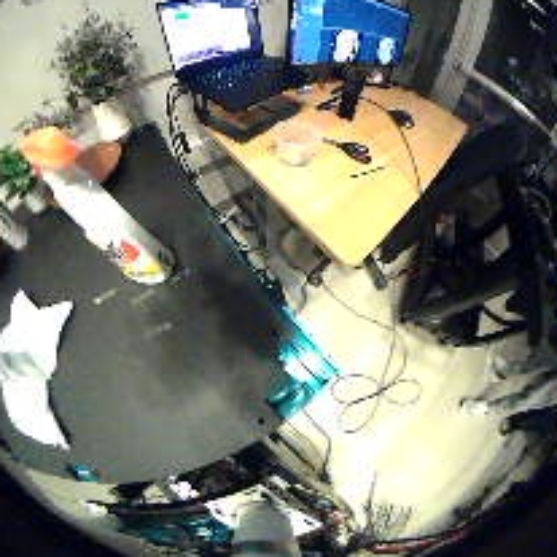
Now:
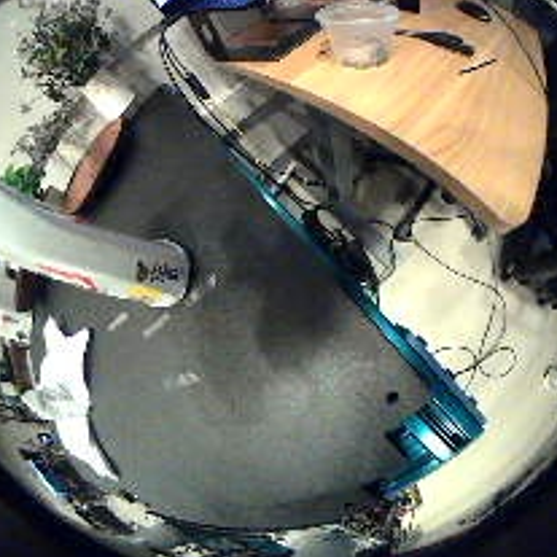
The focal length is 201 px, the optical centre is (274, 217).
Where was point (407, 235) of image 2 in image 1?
[318, 281]
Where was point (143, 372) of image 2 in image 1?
[126, 328]
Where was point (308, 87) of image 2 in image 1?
[254, 170]
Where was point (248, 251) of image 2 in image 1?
[209, 257]
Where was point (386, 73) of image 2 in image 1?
[302, 172]
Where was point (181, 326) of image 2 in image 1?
[163, 301]
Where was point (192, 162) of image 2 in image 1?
[177, 201]
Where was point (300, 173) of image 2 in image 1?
[239, 217]
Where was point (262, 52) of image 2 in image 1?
[233, 130]
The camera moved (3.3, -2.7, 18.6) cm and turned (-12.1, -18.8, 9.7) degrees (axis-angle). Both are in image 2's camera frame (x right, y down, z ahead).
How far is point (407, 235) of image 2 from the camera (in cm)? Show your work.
Same point in image 1: (318, 281)
Lens distortion: too large to triangulate
Depth ~ 78.9 cm
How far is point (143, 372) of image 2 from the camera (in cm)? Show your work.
Same point in image 1: (126, 328)
Lens distortion: too large to triangulate
Depth ~ 16.3 cm
